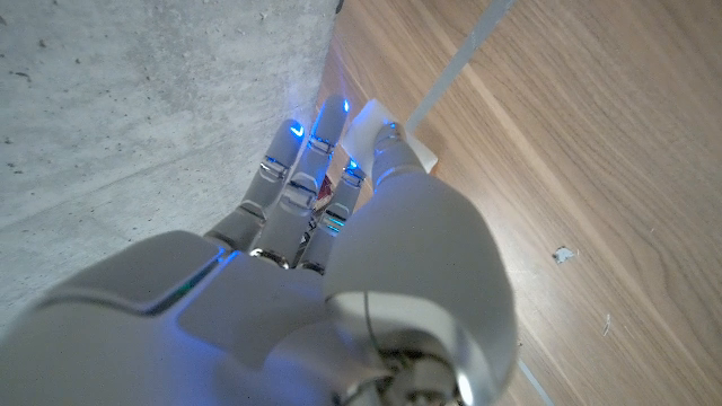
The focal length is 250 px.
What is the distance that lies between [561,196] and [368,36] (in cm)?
37.2

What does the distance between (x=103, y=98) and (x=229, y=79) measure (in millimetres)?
169

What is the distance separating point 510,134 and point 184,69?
46.6 cm

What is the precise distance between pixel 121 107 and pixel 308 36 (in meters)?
0.314

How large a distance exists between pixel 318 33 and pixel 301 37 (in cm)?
3.7

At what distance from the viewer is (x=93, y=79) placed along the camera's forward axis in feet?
1.006

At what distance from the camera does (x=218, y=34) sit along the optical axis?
35.9 centimetres

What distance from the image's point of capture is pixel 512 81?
295 millimetres

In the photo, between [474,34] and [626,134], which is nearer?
[626,134]

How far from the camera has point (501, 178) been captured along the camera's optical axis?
14.36 inches

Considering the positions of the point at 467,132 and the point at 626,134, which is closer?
the point at 626,134

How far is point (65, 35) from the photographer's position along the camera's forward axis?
0.262 m

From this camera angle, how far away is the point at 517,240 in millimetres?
394

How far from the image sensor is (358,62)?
1.582 ft

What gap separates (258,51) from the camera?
421mm

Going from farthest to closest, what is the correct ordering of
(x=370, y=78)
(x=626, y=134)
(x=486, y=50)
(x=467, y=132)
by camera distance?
(x=370, y=78) > (x=467, y=132) > (x=486, y=50) > (x=626, y=134)

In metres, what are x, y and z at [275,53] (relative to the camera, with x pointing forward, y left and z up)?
(0.446, 0.143, 0.257)

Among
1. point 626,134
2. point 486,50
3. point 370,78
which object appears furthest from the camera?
point 370,78

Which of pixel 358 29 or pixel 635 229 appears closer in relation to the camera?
pixel 635 229

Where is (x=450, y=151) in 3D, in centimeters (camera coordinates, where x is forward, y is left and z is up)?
(41.3, -15.6, 8.8)

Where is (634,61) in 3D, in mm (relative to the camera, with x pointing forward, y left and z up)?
(216, -241, 118)

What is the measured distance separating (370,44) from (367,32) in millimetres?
18

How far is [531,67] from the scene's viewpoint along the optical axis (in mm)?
274
